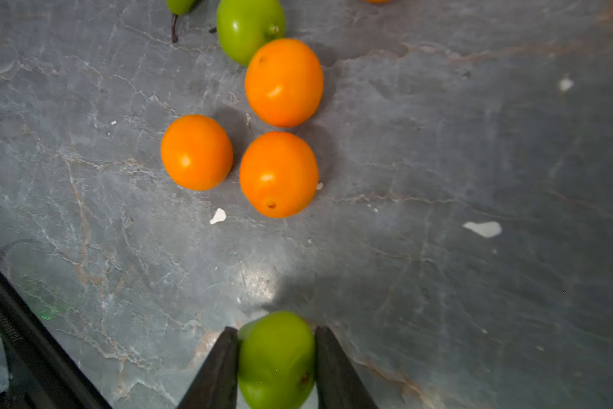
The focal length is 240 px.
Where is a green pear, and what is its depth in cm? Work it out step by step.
Location: (250, 9)
Opposite edges: (216, 25), (285, 25)
Size in the image = 285 - 216 = 69 px
True size: about 2.9 cm
Depth = focal length * true size / size in the image = 240 * 2.9 / 69 = 10.1 cm
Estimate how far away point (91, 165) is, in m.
0.17
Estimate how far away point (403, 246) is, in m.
0.10
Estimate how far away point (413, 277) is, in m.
0.10
